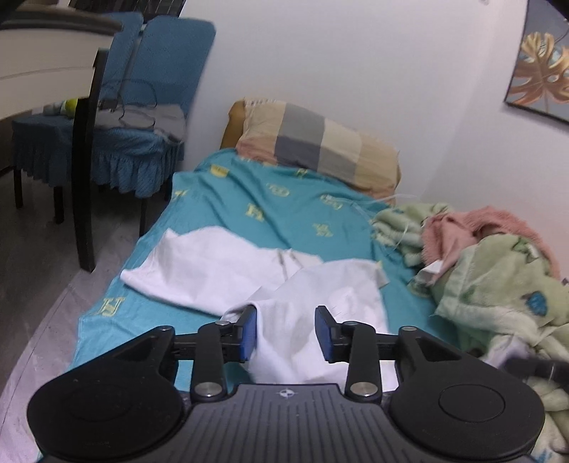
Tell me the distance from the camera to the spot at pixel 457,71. Roughly 97.6cm from the viewpoint.
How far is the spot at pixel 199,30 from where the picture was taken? Looks like 84.5cm.
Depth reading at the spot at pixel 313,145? Somewhere near 93.8cm.
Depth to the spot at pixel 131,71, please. Depth: 85.7cm.
